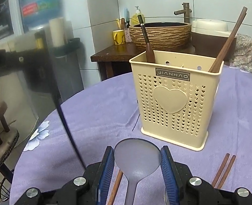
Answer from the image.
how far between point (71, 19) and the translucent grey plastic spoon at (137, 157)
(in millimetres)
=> Roughly 1080 mm in a straight line.
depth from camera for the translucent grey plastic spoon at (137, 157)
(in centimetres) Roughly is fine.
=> Close to 12 cm.
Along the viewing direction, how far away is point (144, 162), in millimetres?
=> It's roughly 120 mm from the lens.
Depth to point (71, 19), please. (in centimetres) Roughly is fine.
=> The depth is 94 cm.
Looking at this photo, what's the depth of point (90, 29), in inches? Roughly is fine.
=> Approximately 37 in.
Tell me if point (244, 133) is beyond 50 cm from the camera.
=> no
